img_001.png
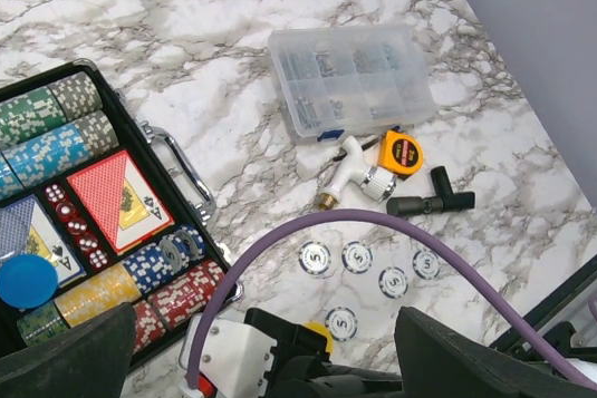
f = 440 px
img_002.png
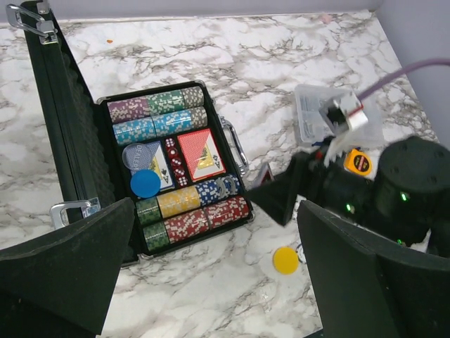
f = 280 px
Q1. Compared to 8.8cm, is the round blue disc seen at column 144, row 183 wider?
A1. No

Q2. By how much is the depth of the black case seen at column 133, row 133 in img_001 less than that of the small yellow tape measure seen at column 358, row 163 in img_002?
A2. 15.5cm

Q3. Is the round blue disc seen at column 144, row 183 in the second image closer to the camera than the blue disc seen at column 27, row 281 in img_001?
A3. No

